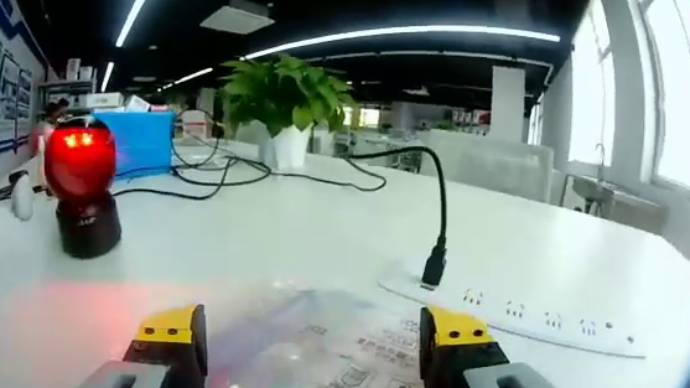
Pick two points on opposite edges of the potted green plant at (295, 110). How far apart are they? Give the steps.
Physical size ~ 33.2 cm
Edge pixels: (226, 119), (353, 104)
Apparent size = sqrt((353 - 226)**2 + (119 - 104)**2) = 128 px
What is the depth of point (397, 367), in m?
0.112
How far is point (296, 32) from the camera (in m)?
4.033
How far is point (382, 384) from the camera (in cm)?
10.0
